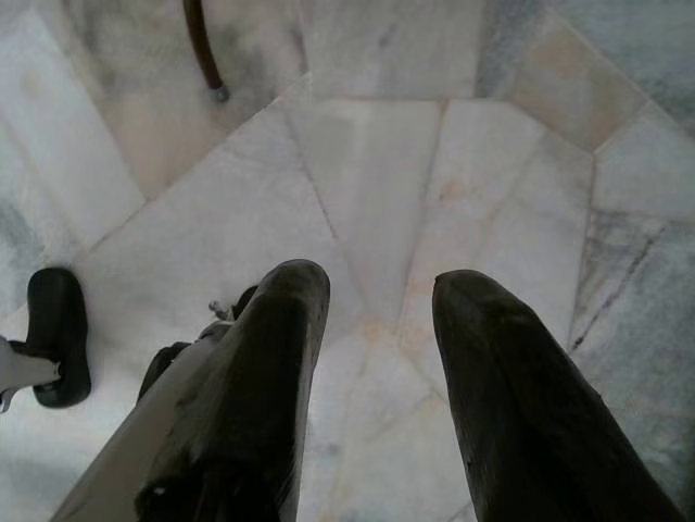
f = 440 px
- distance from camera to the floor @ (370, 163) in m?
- 0.634 m.
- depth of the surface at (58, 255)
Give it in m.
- Around 0.621 m.
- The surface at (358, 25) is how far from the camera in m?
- It's roughly 0.629 m from the lens.
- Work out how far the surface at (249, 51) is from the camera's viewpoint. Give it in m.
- About 0.625 m.
